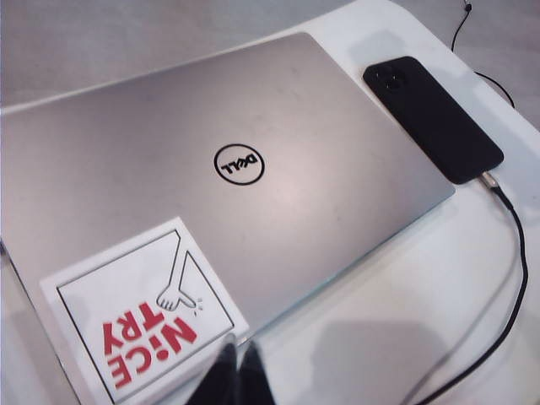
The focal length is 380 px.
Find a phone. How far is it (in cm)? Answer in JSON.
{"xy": [430, 118], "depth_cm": 40.0}
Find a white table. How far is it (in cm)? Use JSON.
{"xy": [405, 321], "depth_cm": 28.7}
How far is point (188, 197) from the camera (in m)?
0.278
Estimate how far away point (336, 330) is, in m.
0.268
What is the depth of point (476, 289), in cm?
31.7
